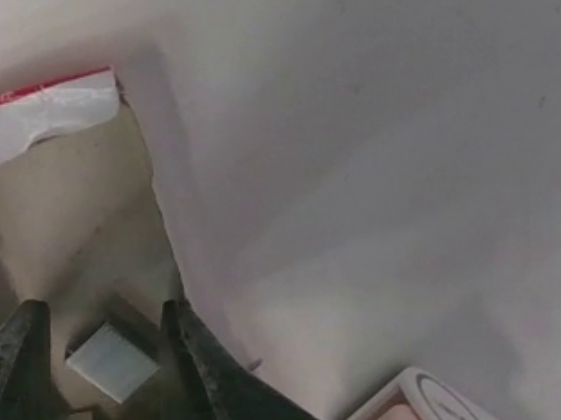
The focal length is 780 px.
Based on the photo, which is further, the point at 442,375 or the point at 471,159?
the point at 442,375

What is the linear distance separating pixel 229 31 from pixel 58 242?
0.049 metres

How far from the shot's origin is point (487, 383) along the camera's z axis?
0.177 meters

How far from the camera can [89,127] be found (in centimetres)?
13.1

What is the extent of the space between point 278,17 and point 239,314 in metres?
0.059

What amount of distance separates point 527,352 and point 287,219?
0.062 meters

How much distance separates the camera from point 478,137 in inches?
5.87

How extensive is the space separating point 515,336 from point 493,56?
0.061m

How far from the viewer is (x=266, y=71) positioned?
135mm

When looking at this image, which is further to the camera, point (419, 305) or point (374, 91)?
point (419, 305)

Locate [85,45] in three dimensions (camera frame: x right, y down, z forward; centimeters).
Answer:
(-3.3, -2.8, 12.7)

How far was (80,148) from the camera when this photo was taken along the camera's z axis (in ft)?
0.434

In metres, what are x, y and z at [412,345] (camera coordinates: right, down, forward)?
(0.026, 0.028, 0.169)

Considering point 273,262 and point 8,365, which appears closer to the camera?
point 8,365

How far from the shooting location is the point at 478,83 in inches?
5.67

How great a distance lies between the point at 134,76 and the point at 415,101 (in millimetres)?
49

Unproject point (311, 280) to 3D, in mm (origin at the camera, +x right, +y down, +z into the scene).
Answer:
(5, 14, 157)

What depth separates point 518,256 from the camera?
0.535 ft

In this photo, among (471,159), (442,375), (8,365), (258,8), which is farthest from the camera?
(442,375)

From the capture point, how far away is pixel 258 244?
151mm

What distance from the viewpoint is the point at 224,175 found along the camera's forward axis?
0.468 ft

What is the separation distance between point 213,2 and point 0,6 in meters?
0.035

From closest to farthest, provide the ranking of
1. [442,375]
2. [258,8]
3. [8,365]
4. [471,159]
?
[8,365]
[258,8]
[471,159]
[442,375]
